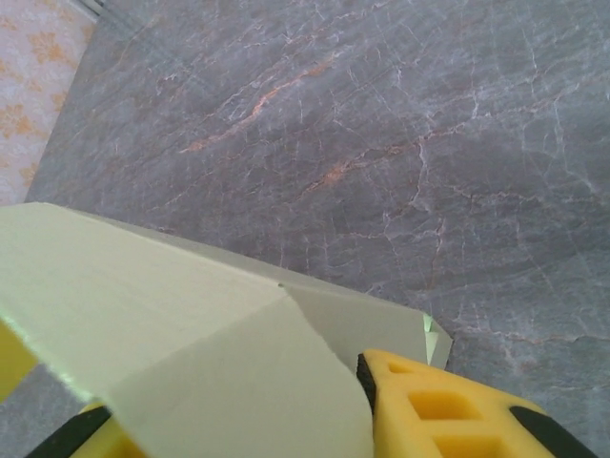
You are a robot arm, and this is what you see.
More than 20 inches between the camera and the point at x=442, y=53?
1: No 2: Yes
1: No
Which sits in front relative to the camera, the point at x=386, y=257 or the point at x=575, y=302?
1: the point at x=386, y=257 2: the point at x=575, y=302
2: the point at x=575, y=302
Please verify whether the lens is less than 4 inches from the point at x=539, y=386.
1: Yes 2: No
2: No
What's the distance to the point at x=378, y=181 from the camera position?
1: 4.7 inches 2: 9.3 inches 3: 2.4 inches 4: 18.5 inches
2: 9.3 inches
